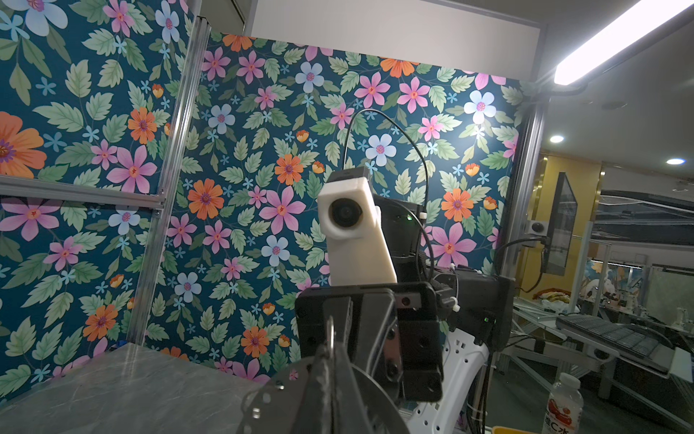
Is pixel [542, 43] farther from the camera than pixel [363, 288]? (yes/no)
Yes.

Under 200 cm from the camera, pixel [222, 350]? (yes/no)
Yes.

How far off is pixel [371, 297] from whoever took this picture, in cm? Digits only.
16

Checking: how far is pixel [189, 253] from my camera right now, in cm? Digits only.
77

